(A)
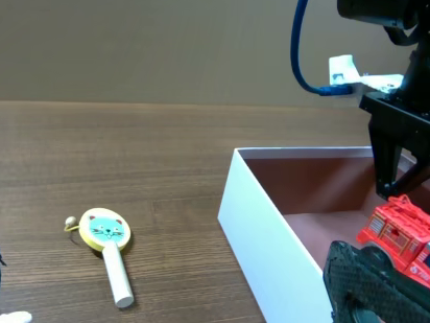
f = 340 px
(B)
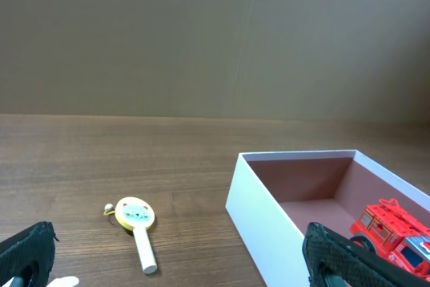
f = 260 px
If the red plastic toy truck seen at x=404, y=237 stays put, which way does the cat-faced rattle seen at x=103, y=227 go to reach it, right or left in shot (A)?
right
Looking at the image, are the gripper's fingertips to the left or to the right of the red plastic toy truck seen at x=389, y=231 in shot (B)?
left
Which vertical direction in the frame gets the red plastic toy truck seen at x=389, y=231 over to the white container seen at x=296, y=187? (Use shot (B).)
up
